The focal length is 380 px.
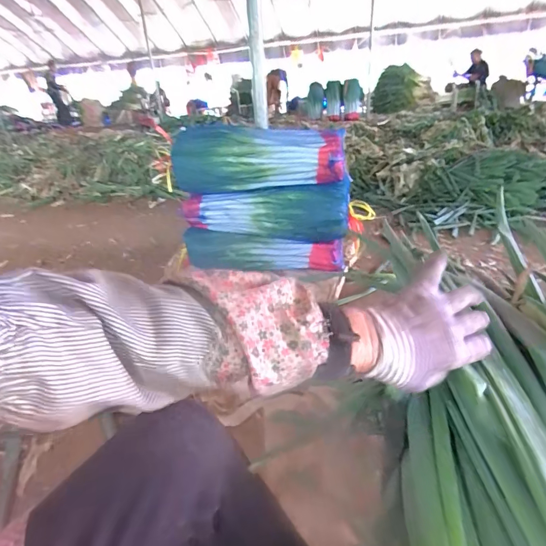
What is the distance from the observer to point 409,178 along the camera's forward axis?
7.661 ft

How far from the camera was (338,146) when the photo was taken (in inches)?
51.35

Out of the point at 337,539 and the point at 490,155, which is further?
the point at 490,155

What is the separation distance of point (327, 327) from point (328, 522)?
21.04 inches

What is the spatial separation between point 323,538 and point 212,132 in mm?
1259

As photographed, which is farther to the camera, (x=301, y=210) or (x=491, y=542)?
(x=301, y=210)

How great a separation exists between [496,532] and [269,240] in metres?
1.260

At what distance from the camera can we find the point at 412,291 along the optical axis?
375 mm

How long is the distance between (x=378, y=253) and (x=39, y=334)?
1.540 m

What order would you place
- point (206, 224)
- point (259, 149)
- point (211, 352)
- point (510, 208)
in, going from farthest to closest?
point (510, 208)
point (206, 224)
point (259, 149)
point (211, 352)

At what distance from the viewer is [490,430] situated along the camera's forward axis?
353 mm

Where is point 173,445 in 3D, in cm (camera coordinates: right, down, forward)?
(-9.0, 15.5, 33.9)

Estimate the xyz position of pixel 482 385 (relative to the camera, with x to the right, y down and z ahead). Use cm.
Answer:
(20.2, 10.9, 36.5)

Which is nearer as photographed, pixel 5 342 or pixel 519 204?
pixel 5 342

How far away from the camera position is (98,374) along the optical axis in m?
0.236

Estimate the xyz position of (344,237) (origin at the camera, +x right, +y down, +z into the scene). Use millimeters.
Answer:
(304, -149, 1599)

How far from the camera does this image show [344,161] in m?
1.349

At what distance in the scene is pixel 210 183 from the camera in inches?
59.35

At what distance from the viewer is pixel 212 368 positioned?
28.9cm

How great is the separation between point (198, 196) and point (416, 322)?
1.363m

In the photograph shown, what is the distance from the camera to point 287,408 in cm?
94.7

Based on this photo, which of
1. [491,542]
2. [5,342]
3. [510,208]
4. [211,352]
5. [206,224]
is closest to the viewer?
[5,342]

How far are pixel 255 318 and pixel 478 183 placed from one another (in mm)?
2242
